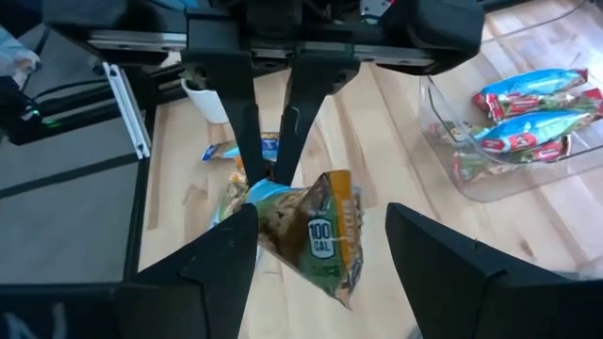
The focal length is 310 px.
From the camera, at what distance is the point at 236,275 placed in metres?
0.082

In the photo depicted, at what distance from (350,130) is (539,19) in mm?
353

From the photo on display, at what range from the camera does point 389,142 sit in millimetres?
416

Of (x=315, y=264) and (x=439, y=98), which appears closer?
(x=315, y=264)

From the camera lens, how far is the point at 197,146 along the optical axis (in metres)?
0.481

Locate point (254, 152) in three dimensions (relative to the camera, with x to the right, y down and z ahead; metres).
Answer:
(-0.022, -0.008, 0.148)

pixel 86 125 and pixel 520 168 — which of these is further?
pixel 86 125

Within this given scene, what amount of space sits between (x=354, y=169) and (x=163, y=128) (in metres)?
0.331

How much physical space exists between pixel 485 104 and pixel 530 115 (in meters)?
0.052

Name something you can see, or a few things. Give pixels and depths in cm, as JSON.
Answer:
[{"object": "granola bar", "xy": [306, 236], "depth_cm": 10.3}]

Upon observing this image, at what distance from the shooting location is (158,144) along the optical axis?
19.72 inches

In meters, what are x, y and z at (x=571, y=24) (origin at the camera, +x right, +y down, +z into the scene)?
(0.406, -0.216, 0.456)

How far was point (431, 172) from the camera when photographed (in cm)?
38.2

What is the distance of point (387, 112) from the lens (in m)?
0.442

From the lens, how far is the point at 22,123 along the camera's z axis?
1.788 ft

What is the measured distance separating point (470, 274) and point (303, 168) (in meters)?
0.363

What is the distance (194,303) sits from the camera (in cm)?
5.8

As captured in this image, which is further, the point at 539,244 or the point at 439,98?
the point at 439,98
